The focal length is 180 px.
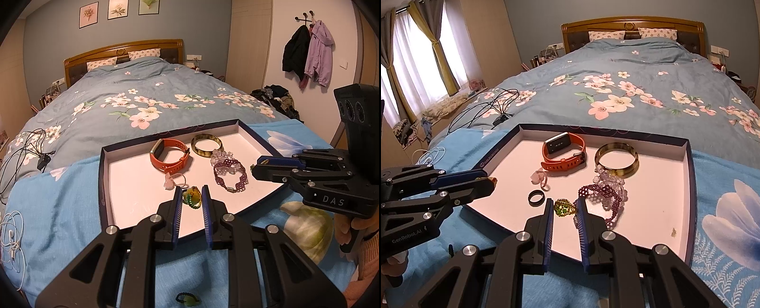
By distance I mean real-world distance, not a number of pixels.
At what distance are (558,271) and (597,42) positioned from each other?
6.571 ft

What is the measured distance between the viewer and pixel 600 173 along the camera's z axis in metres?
0.198

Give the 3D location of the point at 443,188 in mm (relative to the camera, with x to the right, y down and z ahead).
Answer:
(-107, 28, 116)

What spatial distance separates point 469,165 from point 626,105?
450mm

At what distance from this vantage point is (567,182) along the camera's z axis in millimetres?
228

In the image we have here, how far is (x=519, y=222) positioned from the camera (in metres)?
0.193

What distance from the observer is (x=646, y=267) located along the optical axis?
0.204 ft

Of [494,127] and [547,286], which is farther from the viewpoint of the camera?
[494,127]

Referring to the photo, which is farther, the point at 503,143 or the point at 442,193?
the point at 503,143

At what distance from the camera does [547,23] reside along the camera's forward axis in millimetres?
1996

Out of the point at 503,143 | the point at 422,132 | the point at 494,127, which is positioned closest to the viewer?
the point at 503,143

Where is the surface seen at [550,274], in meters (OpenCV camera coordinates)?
(-0.019, 0.116, 0.139)

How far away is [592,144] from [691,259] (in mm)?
215

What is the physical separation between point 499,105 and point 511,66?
82.89 inches

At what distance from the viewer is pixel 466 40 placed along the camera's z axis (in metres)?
1.744

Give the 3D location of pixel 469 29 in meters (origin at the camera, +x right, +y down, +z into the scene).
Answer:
(-1.360, -1.737, 1.639)

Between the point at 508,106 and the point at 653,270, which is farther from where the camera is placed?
the point at 508,106

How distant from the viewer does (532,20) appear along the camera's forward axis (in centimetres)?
202.6

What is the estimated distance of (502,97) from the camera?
0.961 meters

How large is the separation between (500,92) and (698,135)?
3.612ft

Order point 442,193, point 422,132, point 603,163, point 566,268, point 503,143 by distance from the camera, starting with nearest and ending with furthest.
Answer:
point 442,193 → point 566,268 → point 603,163 → point 503,143 → point 422,132

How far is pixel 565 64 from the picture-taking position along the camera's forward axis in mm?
1226

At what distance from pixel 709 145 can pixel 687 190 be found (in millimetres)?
271
